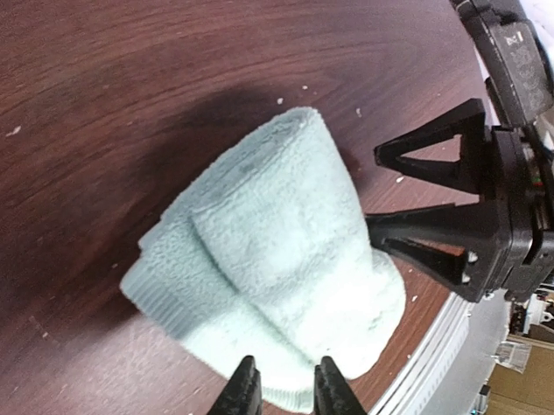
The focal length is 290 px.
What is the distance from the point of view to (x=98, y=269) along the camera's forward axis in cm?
10.6

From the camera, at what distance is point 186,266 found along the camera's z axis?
103mm

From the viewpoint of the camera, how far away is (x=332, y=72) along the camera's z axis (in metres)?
0.18

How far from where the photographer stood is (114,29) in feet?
0.34

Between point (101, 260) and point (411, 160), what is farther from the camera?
point (411, 160)

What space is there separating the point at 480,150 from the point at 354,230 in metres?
0.10

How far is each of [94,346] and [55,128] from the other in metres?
0.09

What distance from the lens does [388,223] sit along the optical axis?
13.7 centimetres

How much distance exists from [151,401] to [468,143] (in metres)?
0.23

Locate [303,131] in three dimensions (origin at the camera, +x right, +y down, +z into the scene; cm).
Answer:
(1.0, -2.9, 11.1)

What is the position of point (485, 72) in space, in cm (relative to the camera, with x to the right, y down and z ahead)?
(37.1, -24.6, 40.0)

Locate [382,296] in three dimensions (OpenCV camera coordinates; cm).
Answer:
(5.7, 4.9, 14.9)

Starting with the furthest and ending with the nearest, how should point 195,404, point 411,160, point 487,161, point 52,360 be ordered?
point 411,160
point 487,161
point 195,404
point 52,360

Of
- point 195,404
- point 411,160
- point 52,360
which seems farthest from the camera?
point 411,160

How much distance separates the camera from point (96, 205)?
106 millimetres

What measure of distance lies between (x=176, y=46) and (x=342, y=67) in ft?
0.37

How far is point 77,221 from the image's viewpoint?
101 millimetres

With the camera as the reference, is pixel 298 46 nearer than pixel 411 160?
Yes

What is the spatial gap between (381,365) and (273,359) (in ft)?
0.52

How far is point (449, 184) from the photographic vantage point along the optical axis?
0.592ft

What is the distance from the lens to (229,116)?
13.9cm

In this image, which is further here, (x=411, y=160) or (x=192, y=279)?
(x=411, y=160)

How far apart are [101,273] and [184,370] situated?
0.211ft
